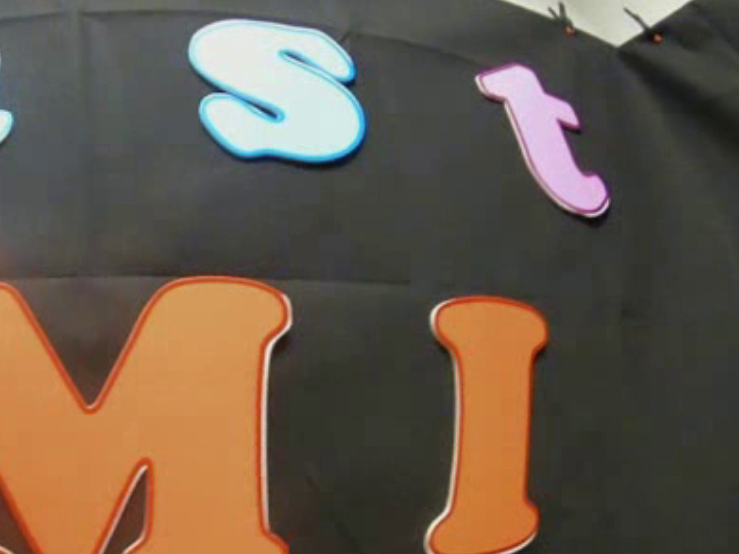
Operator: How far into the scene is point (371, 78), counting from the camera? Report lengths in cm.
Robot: 72.5 centimeters.
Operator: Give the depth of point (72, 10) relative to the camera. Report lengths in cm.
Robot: 61.1 centimeters.
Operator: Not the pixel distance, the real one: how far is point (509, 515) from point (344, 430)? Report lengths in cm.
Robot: 21.7 centimeters.
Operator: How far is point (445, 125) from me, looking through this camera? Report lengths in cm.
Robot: 73.8 centimeters.
